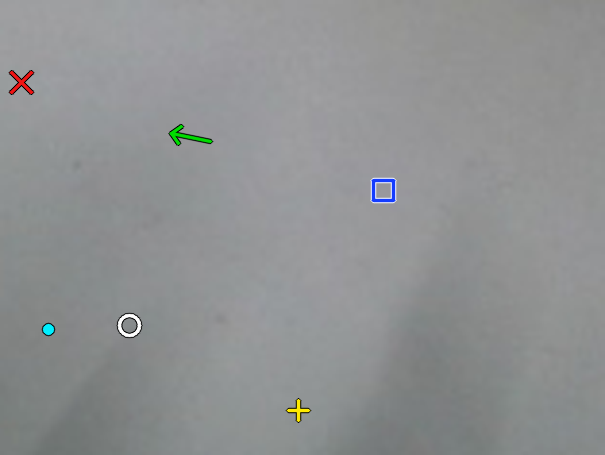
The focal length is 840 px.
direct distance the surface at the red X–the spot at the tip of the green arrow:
3.1 cm
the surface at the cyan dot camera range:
13.3 cm
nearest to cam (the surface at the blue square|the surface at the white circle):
the surface at the white circle
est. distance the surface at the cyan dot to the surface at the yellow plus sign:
4.2 cm
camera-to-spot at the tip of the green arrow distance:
15.8 cm
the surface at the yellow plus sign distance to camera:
13.5 cm
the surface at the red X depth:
15.7 cm
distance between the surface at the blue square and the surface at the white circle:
5.5 cm
